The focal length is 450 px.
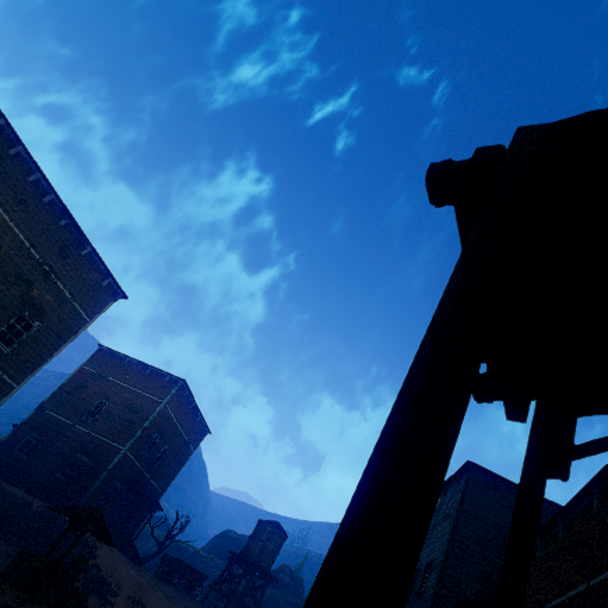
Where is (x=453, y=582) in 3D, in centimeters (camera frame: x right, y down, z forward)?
(569, 1053, 1582)

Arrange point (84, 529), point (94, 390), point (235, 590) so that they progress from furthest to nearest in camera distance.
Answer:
1. point (94, 390)
2. point (235, 590)
3. point (84, 529)

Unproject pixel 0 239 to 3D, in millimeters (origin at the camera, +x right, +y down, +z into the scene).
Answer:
(-11395, -2381, 18688)

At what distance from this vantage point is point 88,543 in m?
21.7

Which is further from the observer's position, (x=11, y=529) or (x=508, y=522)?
(x=11, y=529)

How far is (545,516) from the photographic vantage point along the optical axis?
17505mm

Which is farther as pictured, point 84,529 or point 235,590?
point 235,590

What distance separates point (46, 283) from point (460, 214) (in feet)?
69.3

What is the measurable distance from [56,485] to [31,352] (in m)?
14.0

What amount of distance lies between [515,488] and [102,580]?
59.0 ft

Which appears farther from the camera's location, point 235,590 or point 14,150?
point 235,590

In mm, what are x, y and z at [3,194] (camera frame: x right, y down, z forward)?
(-11139, -4034, 18531)

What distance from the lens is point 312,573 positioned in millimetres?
74144

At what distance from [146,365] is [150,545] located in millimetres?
26702

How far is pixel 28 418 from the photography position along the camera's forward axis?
1320 inches

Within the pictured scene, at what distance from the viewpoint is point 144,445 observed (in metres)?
32.8

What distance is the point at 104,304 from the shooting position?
22.8 meters

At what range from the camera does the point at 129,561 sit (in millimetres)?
25579

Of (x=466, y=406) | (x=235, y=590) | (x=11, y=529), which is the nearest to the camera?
(x=466, y=406)

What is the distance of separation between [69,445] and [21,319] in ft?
39.4

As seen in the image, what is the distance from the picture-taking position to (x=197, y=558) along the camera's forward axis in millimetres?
49909

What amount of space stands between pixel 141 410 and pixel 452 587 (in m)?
24.5

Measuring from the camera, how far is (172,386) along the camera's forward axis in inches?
1351
